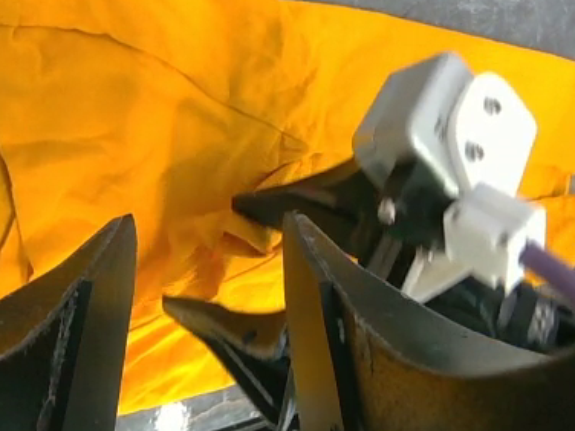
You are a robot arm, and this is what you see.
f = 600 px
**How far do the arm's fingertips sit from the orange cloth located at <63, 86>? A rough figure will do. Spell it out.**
Fourteen centimetres

